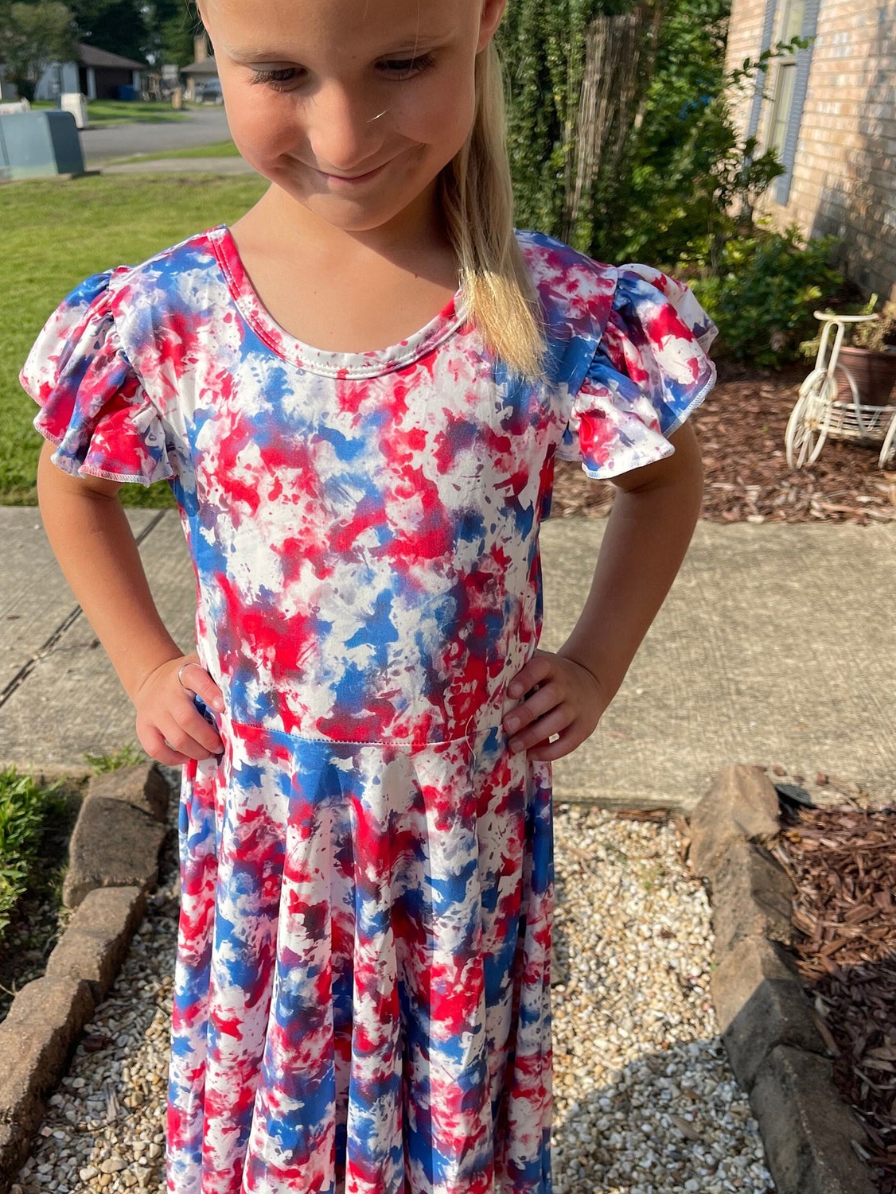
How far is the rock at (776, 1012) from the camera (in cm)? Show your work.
Opposite edges: (752, 936), (805, 1050)
Actual size ≈ 23.6 cm
Size in pixels = √((805 − 752)² + (1050 − 936)²) = 126 px
Focal length ≈ 1220 px
Depth = focal length × actual size ÷ size in pixels = 1220 × 23.6 ÷ 126 = 228.5 cm
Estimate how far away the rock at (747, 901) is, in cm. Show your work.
Opposite edges: (733, 843), (733, 947)
Actual size ≈ 22.0 cm
Size in pixels = 947 − 843 = 104 px
Depth = focal length × actual size ÷ size in pixels = 1220 × 22.0 ÷ 104 = 258.1 cm
